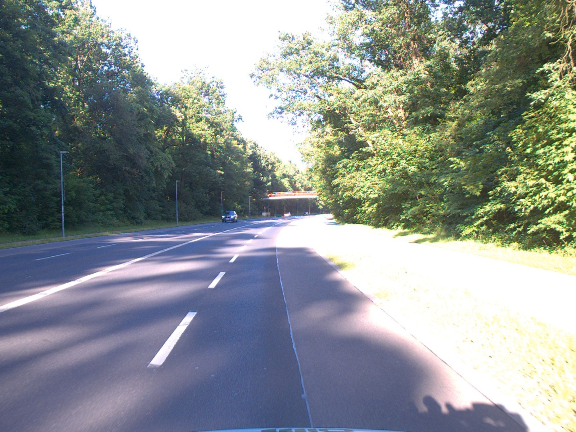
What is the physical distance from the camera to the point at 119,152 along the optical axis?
5587 cm

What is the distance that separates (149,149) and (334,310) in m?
55.0

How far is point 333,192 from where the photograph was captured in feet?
207

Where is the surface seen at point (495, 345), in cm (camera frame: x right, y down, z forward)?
(240, 143, 677)

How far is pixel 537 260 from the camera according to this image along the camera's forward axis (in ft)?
53.4

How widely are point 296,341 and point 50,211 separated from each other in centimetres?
3771

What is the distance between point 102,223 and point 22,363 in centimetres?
4735

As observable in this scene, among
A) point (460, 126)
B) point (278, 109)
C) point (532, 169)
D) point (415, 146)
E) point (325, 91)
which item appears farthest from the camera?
point (278, 109)

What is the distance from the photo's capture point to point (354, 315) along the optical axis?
8976 millimetres

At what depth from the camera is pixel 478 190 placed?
25304mm

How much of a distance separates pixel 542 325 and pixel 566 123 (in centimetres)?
1021

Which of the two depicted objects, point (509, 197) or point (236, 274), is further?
point (509, 197)

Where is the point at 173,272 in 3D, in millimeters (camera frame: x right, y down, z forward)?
(-2936, 1375, 14828)

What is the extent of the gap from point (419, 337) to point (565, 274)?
766cm

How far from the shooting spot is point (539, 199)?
1710 centimetres

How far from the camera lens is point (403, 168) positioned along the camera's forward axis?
35.0 meters

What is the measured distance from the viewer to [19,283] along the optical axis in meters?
12.2

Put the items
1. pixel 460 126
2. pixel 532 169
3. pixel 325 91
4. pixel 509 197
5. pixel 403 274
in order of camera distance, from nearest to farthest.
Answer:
pixel 403 274
pixel 532 169
pixel 509 197
pixel 460 126
pixel 325 91

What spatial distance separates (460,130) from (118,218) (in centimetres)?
3735

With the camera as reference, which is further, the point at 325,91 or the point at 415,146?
the point at 325,91

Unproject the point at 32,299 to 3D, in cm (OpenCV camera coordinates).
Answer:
(-442, 138, 999)

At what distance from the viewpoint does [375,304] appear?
10.2m

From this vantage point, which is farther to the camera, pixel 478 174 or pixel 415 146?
pixel 415 146
